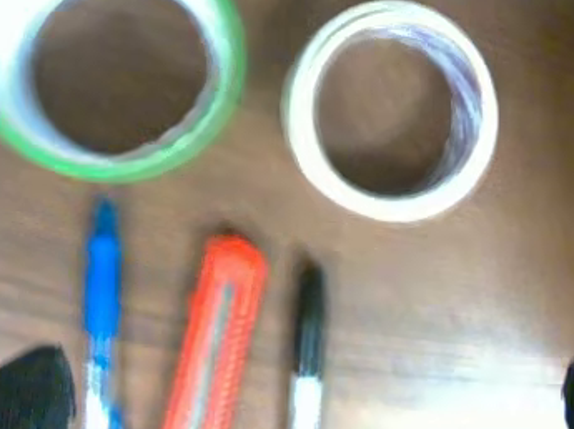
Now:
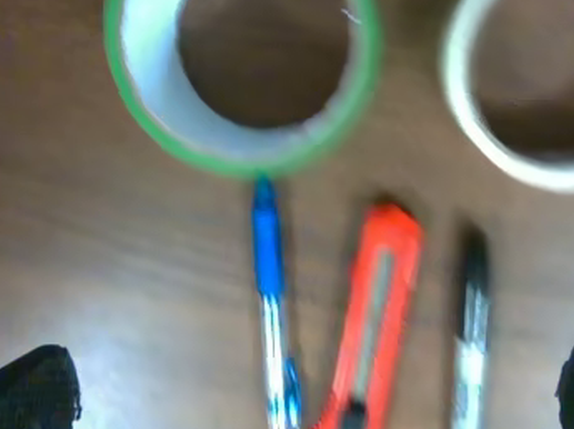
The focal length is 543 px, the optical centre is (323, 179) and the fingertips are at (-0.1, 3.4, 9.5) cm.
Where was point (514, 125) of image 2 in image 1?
[348, 162]
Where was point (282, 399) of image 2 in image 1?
out of view
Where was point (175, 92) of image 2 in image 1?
[23, 99]
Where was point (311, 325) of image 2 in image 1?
[142, 369]
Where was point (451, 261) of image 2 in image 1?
[288, 294]
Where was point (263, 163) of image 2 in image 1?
[113, 168]
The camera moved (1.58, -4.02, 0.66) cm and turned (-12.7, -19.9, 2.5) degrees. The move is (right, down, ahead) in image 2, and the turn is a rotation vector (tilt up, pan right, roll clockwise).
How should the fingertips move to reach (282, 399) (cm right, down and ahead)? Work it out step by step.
Same point in image 1: out of view, so can't triangulate
Estimated depth ≈ 26.0 cm
Right of the camera = (x - centre x) × depth / focal length = (282 - 323) × 26.0 / 543 = -2.0 cm
Down from the camera = (y - centre y) × depth / focal length = (399 - 179) × 26.0 / 543 = 10.5 cm
From the fingertips = (right, down, depth) - fingertips = (-2.0, 10.5, 26.0) - (-0.1, 3.4, 9.5) = (-1.9, 7.1, 16.5) cm
If I closed now, would that point be between the fingertips? no
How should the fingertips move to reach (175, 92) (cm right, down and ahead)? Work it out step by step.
Same point in image 1: (23, 99)
Lens distortion: small
With the camera's turn undone = (23, 99) rotated by (12.7, 19.9, -2.5) degrees = (223, -5)
Shift in y = -5 - 92 = -97 px
Pixels from centre = -5 - 179 = -184 px
Depth = (focal length × move down - pixels from centre × move ahead) / shift = (543 × (-4.02) - (-184) × 0.66) / (-97) = (-2182.86 - (-121.44)) / (-97) = -2061.42 / (-97) = 21.3 cm
Right of the camera = (x - centre x) × depth / focal length = (175 - 323) × 21.3 / 543 = -5.8 cm
Down from the camera = (y - centre y) × depth / focal length = (92 - 179) × 21.3 / 543 = -3.4 cm
From the fingertips = (right, down, depth) - fingertips = (-5.8, -3.4, 21.3) - (-0.1, 3.4, 9.5) = (-5.7, -6.8, 11.8) cm
If I closed now, would that point be between the fingertips? no
